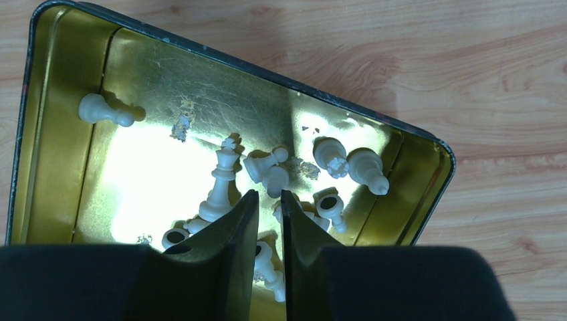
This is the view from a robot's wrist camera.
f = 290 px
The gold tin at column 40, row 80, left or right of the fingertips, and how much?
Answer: 3.5 in to the left
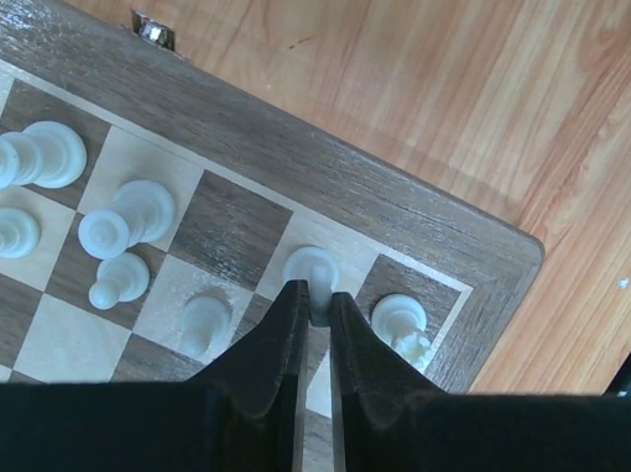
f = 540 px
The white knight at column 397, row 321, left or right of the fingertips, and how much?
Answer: 1.0 in to the right
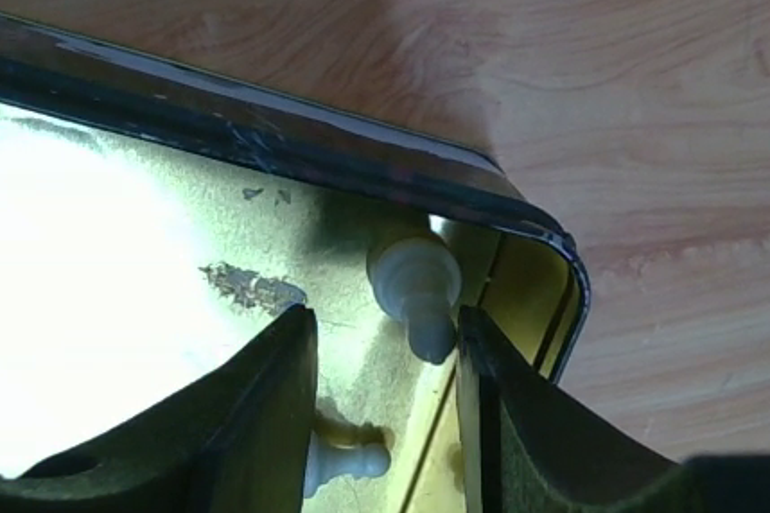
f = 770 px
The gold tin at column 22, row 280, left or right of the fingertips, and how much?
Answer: 3.1 in to the left
